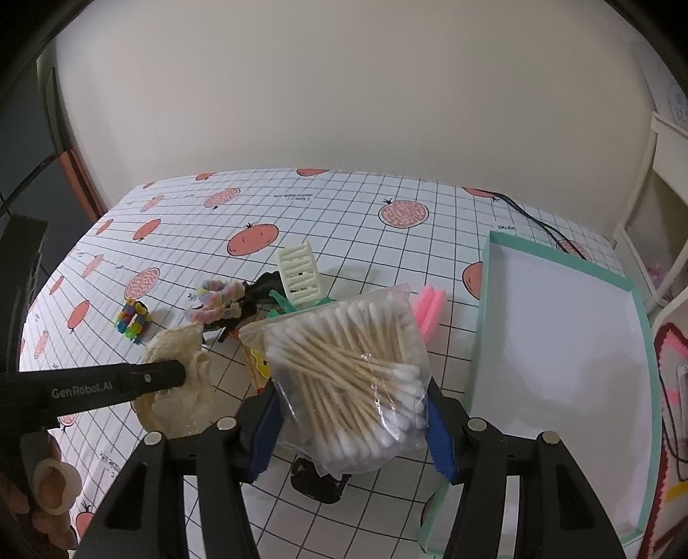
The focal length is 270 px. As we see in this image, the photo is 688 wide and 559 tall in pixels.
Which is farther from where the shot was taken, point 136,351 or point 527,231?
point 527,231

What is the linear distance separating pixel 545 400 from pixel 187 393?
261 mm

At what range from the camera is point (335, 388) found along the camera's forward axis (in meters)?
0.10

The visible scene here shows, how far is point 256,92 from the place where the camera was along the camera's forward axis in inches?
15.35

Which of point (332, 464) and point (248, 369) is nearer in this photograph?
point (332, 464)

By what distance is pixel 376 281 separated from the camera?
0.833 feet

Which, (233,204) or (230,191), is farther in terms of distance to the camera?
(230,191)

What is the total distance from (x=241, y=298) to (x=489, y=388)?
216mm

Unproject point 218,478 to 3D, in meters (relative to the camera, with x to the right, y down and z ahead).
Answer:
(-0.032, 0.044, 0.049)

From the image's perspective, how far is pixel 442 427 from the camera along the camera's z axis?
0.246 ft

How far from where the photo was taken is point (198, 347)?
0.16m

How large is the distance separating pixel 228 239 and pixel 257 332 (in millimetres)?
257

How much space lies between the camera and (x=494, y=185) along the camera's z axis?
1.258ft

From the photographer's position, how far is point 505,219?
0.31m

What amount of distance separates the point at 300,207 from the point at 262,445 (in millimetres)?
335

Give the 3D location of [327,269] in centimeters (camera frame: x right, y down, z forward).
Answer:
(-2.0, -3.3, 27.0)

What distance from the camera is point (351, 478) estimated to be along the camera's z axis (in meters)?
0.15
